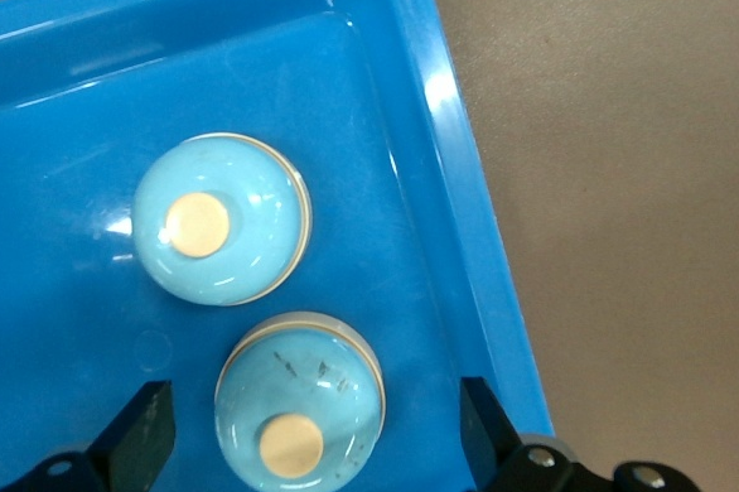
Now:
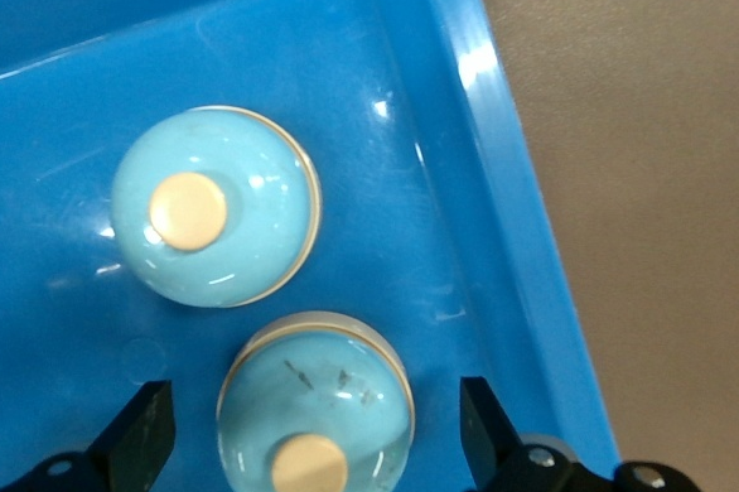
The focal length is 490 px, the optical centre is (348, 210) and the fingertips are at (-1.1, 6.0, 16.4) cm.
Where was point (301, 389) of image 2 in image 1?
[286, 376]
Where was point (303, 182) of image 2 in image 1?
[294, 200]
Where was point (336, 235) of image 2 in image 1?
[323, 245]
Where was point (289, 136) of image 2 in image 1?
[284, 160]
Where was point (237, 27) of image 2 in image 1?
[242, 63]
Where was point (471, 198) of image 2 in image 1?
[438, 218]
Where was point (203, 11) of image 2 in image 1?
[213, 50]
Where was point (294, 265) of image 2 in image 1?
[286, 271]
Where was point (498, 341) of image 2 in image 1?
[460, 342]
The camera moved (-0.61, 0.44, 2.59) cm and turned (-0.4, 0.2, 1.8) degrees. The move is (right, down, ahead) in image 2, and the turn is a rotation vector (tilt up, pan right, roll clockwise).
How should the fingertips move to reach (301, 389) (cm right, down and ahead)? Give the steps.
Same point in image 1: (286, 376)
Lens distortion: small
Corrected for the turn = (286, 376) rotated by (0.4, -0.2, -1.8) degrees = (290, 374)
Disparity in y = 374 - 389 = -15 px
Pixels from centre = 374 - 210 = 164 px
Depth = (focal length * move down - pixels from centre * move ahead) / disparity = (490 * 0.44 - 164 * 2.59) / (-15) = (215.6 - 424.76) / (-15) = -209.16 / (-15) = 13.9 cm
Right of the camera = (x - centre x) * depth / focal length = (301 - 348) * 13.9 / 490 = -1.3 cm
Down from the camera = (y - centre y) * depth / focal length = (389 - 210) * 13.9 / 490 = 5.1 cm
From the fingertips = (right, down, depth) - fingertips = (-1.3, 5.1, 13.9) - (-1.1, 6.0, 16.4) = (-0.2, -0.9, -2.5) cm
Would closing now pinch that exact spot? maybe
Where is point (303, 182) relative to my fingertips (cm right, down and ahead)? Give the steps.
Same point in image 1: (294, 200)
Lens distortion: small
Corrected for the turn = (294, 200) rotated by (0.4, -0.2, -1.8) degrees = (292, 198)
Disparity in y = 198 - 182 = 16 px
Pixels from centre = 198 - 210 = -12 px
Depth = (focal length * move down - pixels from centre * move ahead) / disparity = (490 * 0.44 - (-12) * 2.59) / 16 = (215.6 - (-31.08)) / 16 = 246.68 / 16 = 15.4 cm
Right of the camera = (x - centre x) * depth / focal length = (303 - 348) * 15.4 / 490 = -1.4 cm
Down from the camera = (y - centre y) * depth / focal length = (182 - 210) * 15.4 / 490 = -0.9 cm
From the fingertips = (right, down, depth) - fingertips = (-1.4, -0.9, 15.4) - (-1.1, 6.0, 16.4) = (-0.3, -6.9, -1.0) cm
Would closing now pinch that exact spot? no
